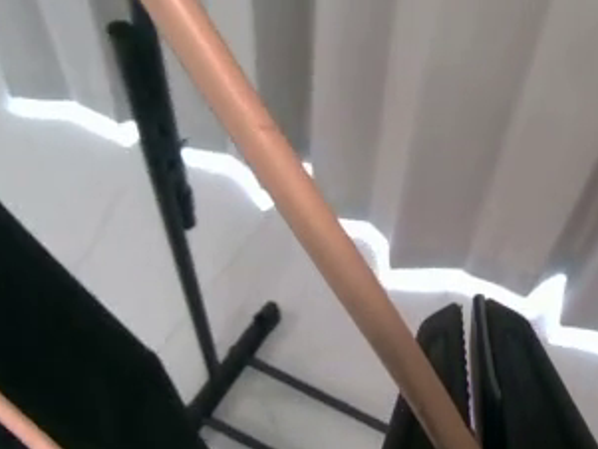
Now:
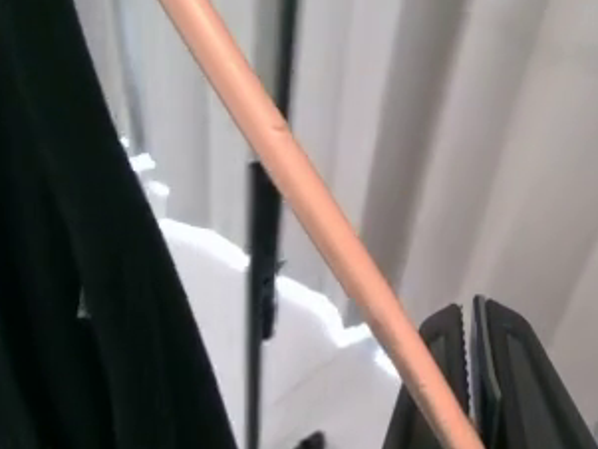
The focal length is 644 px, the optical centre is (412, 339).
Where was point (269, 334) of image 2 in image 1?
[190, 223]
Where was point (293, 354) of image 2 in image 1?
[220, 228]
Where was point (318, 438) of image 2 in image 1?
[272, 309]
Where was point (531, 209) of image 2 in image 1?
[460, 21]
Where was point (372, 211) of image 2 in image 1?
[273, 46]
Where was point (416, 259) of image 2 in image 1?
[335, 97]
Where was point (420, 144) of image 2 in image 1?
out of view
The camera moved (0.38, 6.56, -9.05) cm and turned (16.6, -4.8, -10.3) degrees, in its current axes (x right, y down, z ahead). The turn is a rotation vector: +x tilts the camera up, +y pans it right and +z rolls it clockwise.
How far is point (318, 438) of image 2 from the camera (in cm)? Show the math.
Match in image 1: (272, 309)
Lens distortion: small
Without the rotation = (272, 309) rotated by (-16.6, 4.8, 10.3) degrees = (316, 477)
Disparity in y = 477 - 438 = 39 px
Pixels from centre = 477 - 339 = 138 px
Depth = (focal length × move down - pixels from centre × move ahead) / disparity = (644 × 6.56 - 138 × (-9.05)) / 39 = (4224.64 - (-1248.9)) / 39 = 5473.54 / 39 = 140.3 cm
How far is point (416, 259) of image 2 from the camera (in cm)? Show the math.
Match in image 1: (335, 97)
Lens distortion: small
Without the rotation = (335, 97) rotated by (-16.6, 4.8, 10.3) degrees = (418, 289)
Disparity in y = 289 - 259 = 30 px
Pixels from centre = 289 - 339 = -50 px
Depth = (focal length × move down - pixels from centre × move ahead) / disparity = (644 × 6.56 - (-50) × (-9.05)) / 30 = (4224.64 - 452.5) / 30 = 3772.14 / 30 = 125.7 cm
